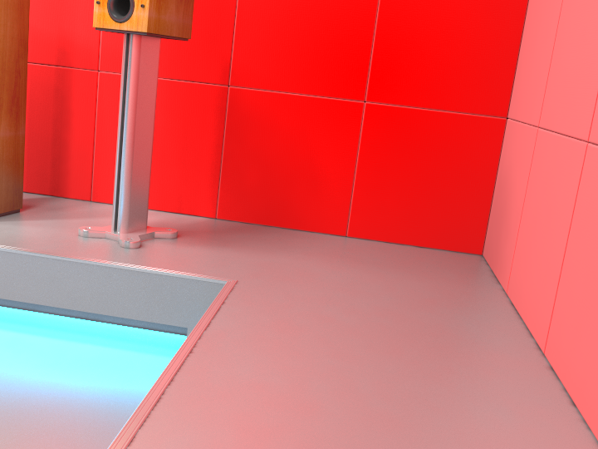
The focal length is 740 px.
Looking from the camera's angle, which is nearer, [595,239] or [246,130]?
[595,239]

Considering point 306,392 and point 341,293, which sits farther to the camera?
point 341,293

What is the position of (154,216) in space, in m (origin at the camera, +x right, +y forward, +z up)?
(-0.54, 2.72, 0.03)

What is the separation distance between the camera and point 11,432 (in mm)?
1575

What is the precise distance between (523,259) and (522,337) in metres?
0.30

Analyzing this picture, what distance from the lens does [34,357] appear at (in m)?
1.97

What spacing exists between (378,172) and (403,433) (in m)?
1.54

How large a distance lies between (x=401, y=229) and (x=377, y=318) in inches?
36.2

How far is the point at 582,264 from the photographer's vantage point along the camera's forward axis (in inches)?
61.7

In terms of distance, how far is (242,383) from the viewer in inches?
54.6

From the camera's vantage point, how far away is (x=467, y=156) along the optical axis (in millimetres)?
2669

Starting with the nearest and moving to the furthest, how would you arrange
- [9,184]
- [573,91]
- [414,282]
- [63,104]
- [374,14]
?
[573,91] → [414,282] → [9,184] → [374,14] → [63,104]

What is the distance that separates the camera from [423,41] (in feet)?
8.55

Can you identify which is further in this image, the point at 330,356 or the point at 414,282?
the point at 414,282

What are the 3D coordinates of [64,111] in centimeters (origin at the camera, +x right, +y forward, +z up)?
(-90, 278, 43)

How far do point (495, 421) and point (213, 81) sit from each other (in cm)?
174

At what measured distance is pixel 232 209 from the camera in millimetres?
2789

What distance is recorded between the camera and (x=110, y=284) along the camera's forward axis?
2.05 m

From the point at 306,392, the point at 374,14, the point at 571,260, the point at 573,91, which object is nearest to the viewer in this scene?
the point at 306,392

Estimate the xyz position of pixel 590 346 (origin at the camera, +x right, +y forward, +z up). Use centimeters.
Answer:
(56, 144, -23)

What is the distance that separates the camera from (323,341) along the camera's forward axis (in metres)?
1.66

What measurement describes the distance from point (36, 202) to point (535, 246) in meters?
1.77

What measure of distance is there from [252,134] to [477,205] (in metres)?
0.86
